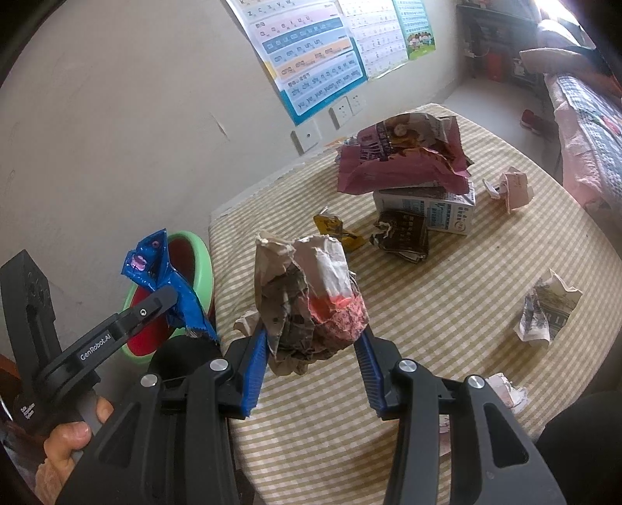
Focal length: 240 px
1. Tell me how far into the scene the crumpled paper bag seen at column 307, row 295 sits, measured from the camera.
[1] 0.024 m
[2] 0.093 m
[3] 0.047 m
[2] 0.093 m
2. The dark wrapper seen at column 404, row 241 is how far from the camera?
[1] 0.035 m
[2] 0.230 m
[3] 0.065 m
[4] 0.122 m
[2] 0.230 m
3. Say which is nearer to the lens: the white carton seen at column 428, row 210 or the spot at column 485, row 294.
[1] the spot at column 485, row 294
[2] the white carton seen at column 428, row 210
[1] the spot at column 485, row 294
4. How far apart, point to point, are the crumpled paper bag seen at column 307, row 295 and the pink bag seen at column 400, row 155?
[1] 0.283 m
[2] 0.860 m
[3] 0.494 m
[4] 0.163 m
[4] 0.163 m
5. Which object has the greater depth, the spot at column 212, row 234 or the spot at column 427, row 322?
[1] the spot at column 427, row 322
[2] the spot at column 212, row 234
[2] the spot at column 212, row 234
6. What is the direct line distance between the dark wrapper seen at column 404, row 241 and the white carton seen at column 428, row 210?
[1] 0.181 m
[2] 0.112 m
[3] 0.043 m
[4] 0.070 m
[3] 0.043 m
